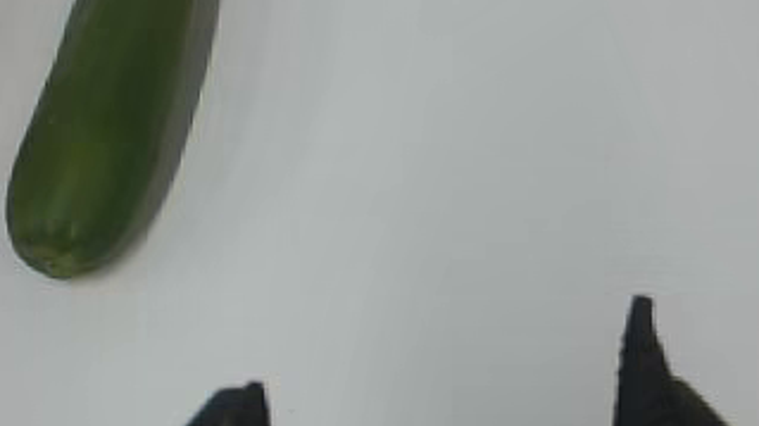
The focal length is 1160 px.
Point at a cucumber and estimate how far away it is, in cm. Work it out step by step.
Position in the image: (96, 139)
Edge pixels: (57, 54), (176, 96)
Size in pixels = √((176 − 57)² + (96 − 54)²) = 126 px
True size ≈ 4.0 cm
Distance from the camera = focal length × true size ÷ size in pixels = 1160 × 4.0 ÷ 126 = 36.8 cm
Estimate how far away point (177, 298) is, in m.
0.380
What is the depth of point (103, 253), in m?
0.366
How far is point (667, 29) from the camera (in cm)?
46.1
